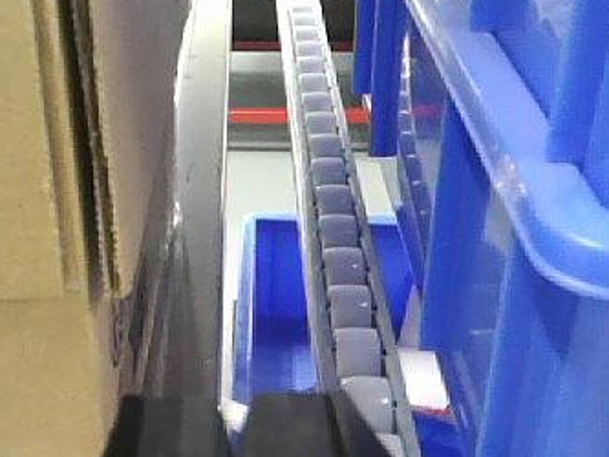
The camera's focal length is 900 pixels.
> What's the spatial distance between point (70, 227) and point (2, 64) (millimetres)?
48
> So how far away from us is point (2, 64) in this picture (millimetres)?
191
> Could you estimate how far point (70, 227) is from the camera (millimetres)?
223
